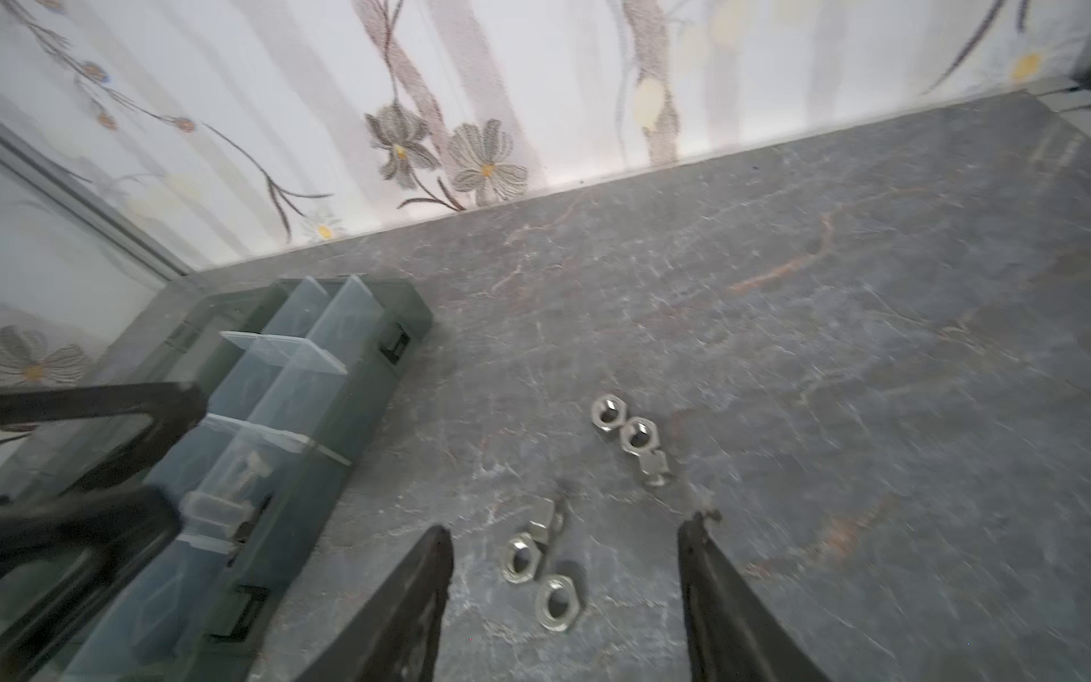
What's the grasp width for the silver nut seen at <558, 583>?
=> 2.5cm
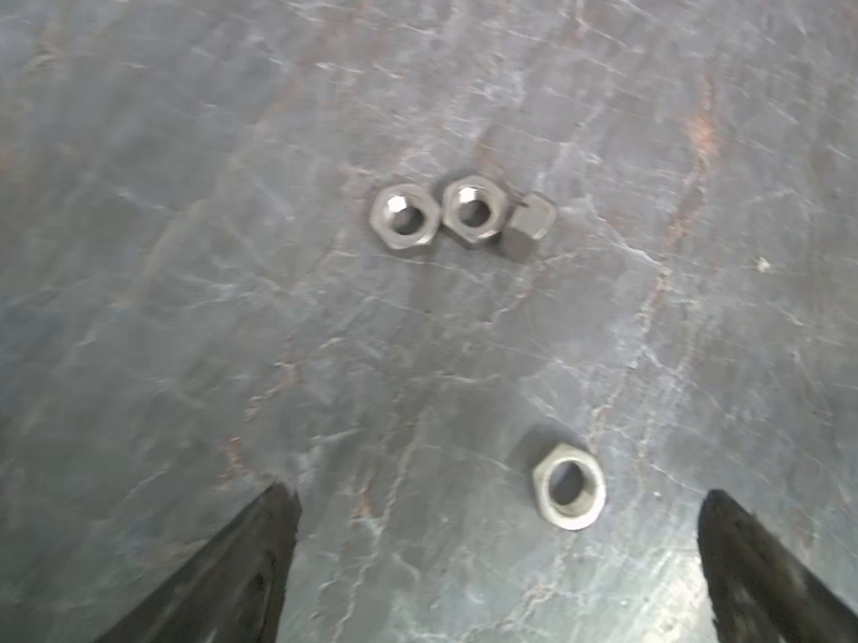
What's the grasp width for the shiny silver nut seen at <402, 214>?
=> 2.5cm
